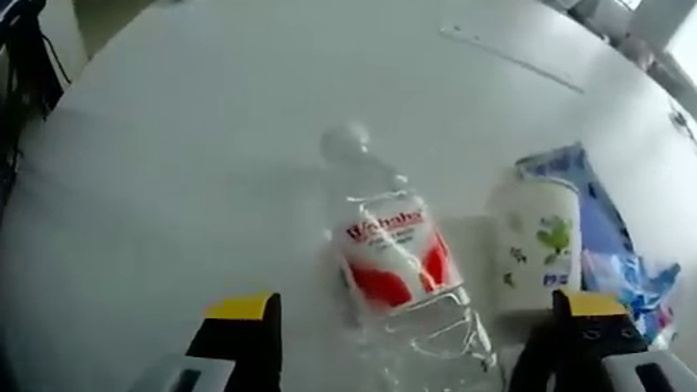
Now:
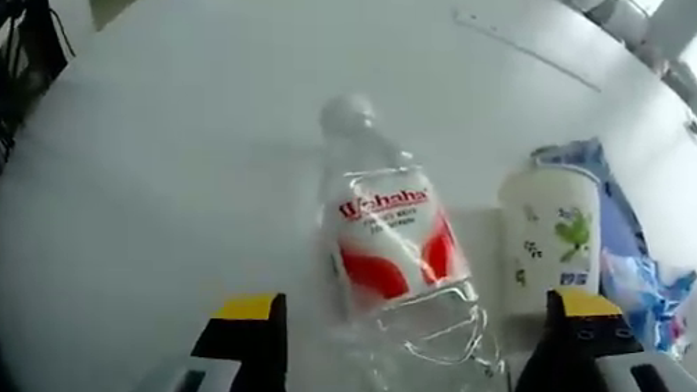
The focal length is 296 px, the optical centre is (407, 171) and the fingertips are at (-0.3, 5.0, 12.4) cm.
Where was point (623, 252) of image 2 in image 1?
[607, 250]
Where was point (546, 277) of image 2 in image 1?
[531, 279]
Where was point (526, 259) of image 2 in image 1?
[513, 263]
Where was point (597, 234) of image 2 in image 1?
[578, 238]
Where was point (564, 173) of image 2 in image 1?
[545, 184]
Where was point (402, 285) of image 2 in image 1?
[406, 294]
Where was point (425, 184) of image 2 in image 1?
[420, 205]
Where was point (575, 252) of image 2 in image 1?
[556, 256]
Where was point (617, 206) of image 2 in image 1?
[600, 207]
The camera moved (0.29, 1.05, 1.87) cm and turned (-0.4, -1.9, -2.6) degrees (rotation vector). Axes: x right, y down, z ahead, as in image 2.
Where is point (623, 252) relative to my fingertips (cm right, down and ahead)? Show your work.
Same point in image 1: (607, 250)
Lens distortion: too large to triangulate
Depth by eye ~ 21.2 cm
Right of the camera ~ 20.1 cm
Down from the camera ~ 7.5 cm
Offset = (right, down, depth) - fingertips = (20.1, 7.5, 21.2) - (-0.3, 5.0, 12.4) = (20.4, 2.5, 8.8) cm
Between the fingers? no
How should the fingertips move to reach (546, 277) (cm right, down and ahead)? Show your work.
Same point in image 1: (531, 279)
Lens distortion: too large to triangulate
Depth by eye ~ 13.1 cm
Right of the camera ~ 7.0 cm
Down from the camera ~ 5.4 cm
Offset = (right, down, depth) - fingertips = (7.0, 5.4, 13.1) - (-0.3, 5.0, 12.4) = (7.3, 0.4, 0.7) cm
Between the fingers? no
